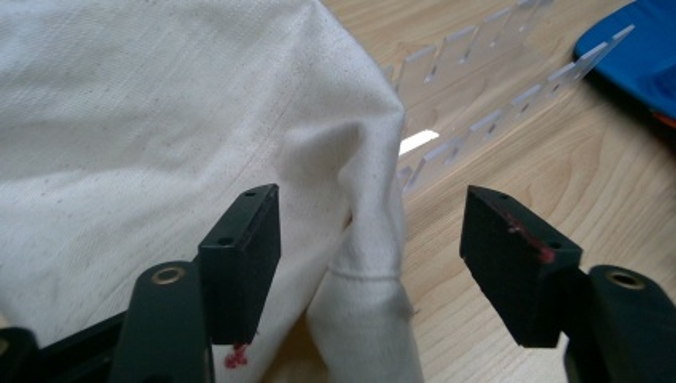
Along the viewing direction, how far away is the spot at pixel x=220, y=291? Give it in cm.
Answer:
Roughly 7.4 centimetres.
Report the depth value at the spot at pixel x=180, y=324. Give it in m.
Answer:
I'd estimate 0.056 metres.
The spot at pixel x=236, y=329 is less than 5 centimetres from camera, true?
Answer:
No
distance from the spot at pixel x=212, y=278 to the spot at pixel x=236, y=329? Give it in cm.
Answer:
Around 1.3 centimetres, point to point.
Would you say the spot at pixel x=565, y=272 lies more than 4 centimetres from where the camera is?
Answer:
Yes
